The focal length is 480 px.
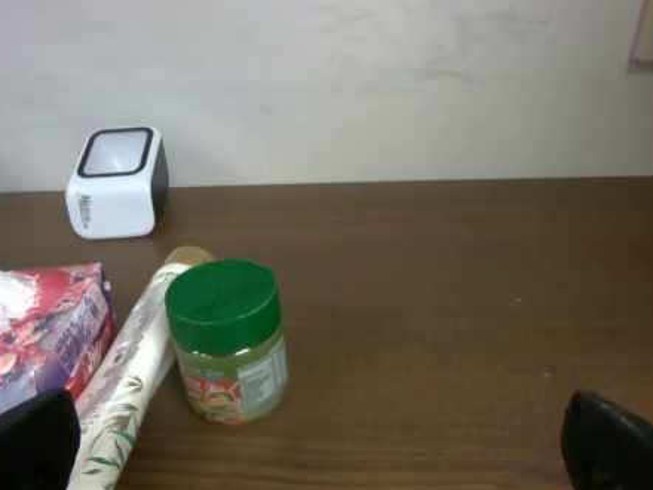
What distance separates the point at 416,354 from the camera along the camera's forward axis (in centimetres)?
35.2

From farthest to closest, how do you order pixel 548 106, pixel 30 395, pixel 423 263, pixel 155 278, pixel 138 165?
1. pixel 548 106
2. pixel 138 165
3. pixel 423 263
4. pixel 155 278
5. pixel 30 395

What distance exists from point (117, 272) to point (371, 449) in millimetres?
304

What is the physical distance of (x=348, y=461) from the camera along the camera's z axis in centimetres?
27.7

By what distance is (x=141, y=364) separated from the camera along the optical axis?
0.291 meters

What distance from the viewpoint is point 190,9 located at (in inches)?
20.94

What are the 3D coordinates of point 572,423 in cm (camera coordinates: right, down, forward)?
(4.7, 3.4, 9.3)

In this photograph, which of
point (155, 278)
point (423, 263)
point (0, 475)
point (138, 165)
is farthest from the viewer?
point (138, 165)

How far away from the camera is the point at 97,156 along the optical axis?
52.7 centimetres

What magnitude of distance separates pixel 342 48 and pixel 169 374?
15.85 inches

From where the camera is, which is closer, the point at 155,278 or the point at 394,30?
the point at 155,278

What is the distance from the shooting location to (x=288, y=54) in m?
0.554

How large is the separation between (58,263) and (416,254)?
0.358 metres

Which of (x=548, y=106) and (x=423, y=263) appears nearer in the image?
(x=423, y=263)

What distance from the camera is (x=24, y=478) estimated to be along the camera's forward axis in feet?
0.258

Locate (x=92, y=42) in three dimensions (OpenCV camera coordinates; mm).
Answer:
(-274, -237, 550)

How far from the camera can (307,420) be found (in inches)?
11.90

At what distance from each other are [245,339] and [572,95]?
1.666 ft

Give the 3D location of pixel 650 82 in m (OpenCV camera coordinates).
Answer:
(0.377, -0.189, 0.561)

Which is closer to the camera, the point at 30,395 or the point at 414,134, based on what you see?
the point at 30,395

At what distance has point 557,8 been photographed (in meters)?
0.524

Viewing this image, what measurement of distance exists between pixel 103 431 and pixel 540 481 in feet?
0.777

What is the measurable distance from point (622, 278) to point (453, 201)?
19.9cm
